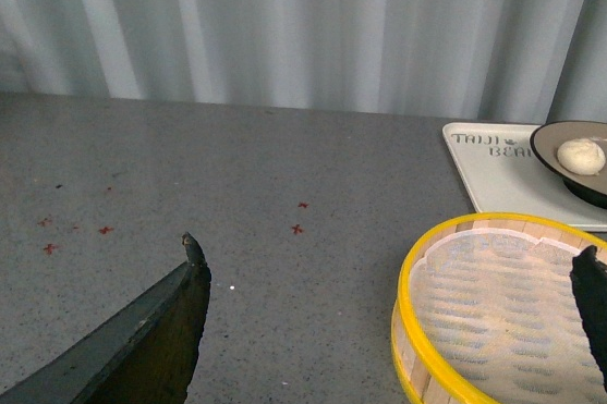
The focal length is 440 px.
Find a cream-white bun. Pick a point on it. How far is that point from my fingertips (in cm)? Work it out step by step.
Where the fingertips would meet: pixel (386, 270), depth ≈ 10.2 cm
Cream-white bun: pixel (580, 156), depth ≈ 57.7 cm
Forward = object depth − fingertip depth = 57.7 − 10.2 = 47.5 cm
Right of the fingertips ≈ 30.1 cm
Down from the fingertips ≈ -5.1 cm
Distance = √(forward² + right² + down²) = √(47.5² + 30.1² + (-5.1)²) = 56.5 cm
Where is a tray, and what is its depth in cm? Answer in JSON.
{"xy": [505, 178], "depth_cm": 60.8}
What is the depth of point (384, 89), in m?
0.755
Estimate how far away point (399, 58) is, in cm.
72.7
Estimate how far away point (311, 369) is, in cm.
33.9
